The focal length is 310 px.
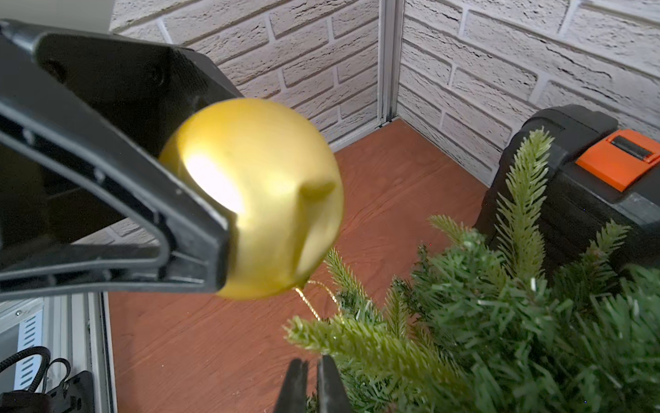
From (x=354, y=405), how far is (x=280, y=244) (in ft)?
0.355

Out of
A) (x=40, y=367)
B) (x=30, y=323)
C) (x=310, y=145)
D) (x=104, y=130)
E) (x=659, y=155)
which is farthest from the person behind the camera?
(x=30, y=323)

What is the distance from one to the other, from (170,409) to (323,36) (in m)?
0.646

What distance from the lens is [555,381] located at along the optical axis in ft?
0.386

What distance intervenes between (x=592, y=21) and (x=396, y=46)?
13.85 inches

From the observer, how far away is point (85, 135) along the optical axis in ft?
0.237

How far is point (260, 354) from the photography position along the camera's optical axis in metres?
0.467

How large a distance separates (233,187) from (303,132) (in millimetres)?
29

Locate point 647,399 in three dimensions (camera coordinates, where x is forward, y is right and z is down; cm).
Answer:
(11.0, 10.4, 5.9)

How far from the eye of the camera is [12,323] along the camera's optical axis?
55.9 cm

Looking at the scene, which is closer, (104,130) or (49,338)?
(104,130)

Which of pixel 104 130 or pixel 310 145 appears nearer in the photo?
pixel 104 130

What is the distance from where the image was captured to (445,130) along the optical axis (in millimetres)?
624

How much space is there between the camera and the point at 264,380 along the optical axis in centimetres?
44.7

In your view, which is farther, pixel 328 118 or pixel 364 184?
pixel 328 118

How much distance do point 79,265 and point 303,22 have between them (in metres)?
0.589

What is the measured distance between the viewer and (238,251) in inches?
3.33

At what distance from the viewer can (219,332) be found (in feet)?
1.624

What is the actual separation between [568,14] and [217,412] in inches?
25.25

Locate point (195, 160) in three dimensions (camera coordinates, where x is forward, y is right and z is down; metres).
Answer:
(0.084, -0.038, -0.012)

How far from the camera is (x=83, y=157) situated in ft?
0.232

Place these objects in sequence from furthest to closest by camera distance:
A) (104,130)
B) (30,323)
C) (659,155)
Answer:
(30,323) → (659,155) → (104,130)

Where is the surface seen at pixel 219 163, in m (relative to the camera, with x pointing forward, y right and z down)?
(0.084, -0.031, -0.011)
